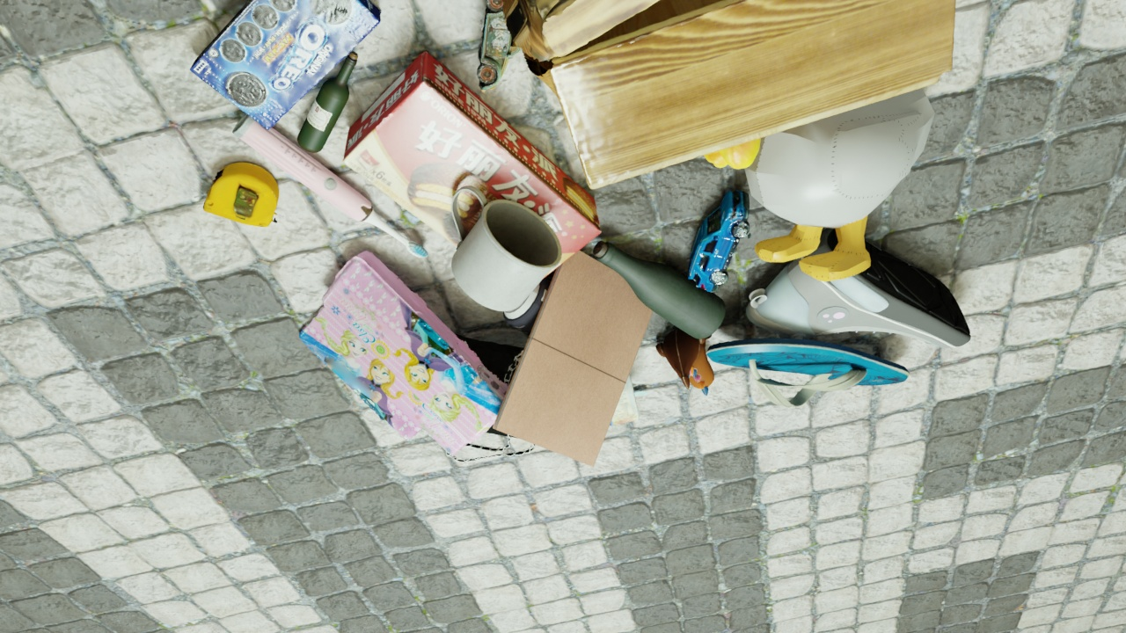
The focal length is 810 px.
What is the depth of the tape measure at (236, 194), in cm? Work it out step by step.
Edge pixels: (212, 181), (277, 203)
Physical span parallel to the image plane ≈ 6.6 cm
Span in the image = sqrt((277 - 212)^2 + (203 - 181)^2) = 69 px
Distance = focal length * physical span / span in the image = 810 * 6.6 / 69 = 77.5 cm
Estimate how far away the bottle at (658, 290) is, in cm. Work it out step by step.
Edge pixels: (593, 247), (719, 326)
Physical span parallel to the image plane ≈ 16.5 cm
Span in the image = sqrt((719 - 593)^2 + (326 - 247)^2) = 149 px
Distance = focal length * physical span / span in the image = 810 * 16.5 / 149 = 89.7 cm
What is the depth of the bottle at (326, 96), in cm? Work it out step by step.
Edge pixels: (356, 52), (305, 149)
Physical span parallel to the image plane ≈ 9.8 cm
Span in the image = sqrt((356 - 305)^2 + (149 - 52)^2) = 110 px
Distance = focal length * physical span / span in the image = 810 * 9.8 / 110 = 72.2 cm
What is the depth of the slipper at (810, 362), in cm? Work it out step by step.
Edge pixels: (723, 364), (899, 364)
Physical span parallel to the image plane ≈ 21.2 cm
Span in the image = 899 - 723 = 176 px
Distance = focal length * physical span / span in the image = 810 * 21.2 / 176 = 97.6 cm
